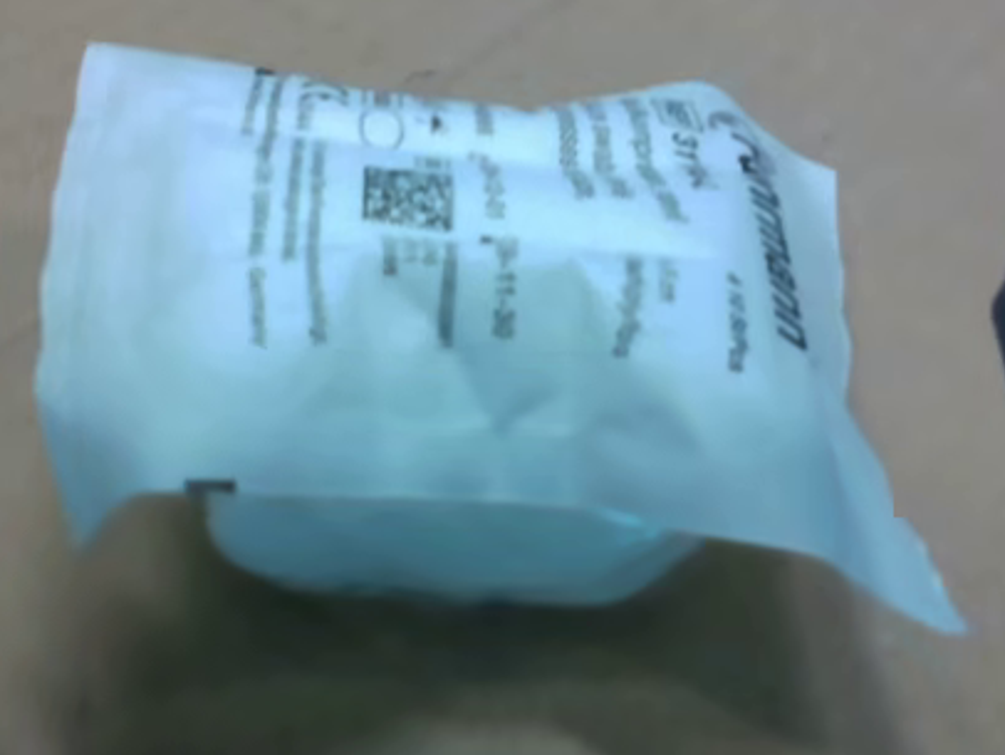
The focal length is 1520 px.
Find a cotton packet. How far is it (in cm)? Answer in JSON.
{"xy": [459, 342], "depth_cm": 13.3}
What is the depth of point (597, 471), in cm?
13.3
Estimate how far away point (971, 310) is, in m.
0.187
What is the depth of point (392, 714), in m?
0.145
